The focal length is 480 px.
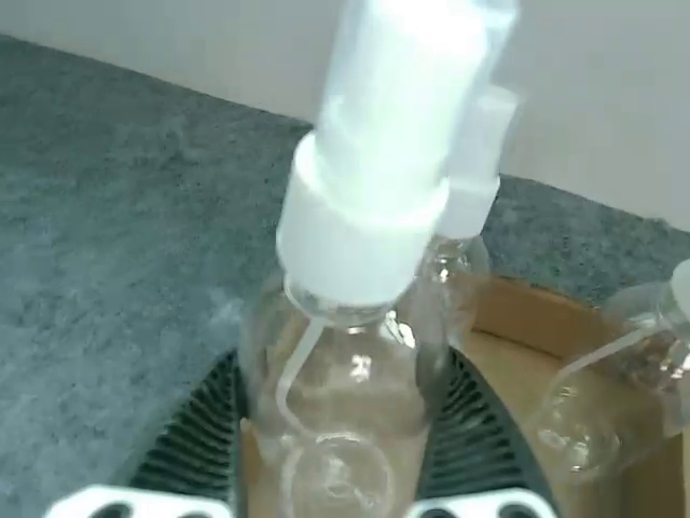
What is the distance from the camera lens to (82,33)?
0.381 m

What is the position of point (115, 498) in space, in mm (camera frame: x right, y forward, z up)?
(-34, 68, -33)

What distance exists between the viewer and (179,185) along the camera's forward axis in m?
0.306

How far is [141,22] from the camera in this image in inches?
13.73

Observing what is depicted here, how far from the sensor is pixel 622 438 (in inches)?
8.16

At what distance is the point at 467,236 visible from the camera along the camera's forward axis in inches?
5.54

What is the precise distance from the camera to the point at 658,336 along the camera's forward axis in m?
0.143

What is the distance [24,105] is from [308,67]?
21.4cm

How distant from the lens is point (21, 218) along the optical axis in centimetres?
28.4

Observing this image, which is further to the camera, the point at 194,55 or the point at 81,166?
the point at 194,55

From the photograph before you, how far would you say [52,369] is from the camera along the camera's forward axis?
227 mm

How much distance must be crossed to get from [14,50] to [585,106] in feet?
1.440

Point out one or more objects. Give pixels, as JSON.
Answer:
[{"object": "capped spray bottle", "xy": [346, 345]}]

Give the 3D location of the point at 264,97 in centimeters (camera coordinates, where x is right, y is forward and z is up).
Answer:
(-6.7, 35.0, 11.6)

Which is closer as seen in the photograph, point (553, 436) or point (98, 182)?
point (553, 436)

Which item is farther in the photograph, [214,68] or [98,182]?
[214,68]

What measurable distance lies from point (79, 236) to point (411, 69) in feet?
0.909

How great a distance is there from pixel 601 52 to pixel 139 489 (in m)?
0.267
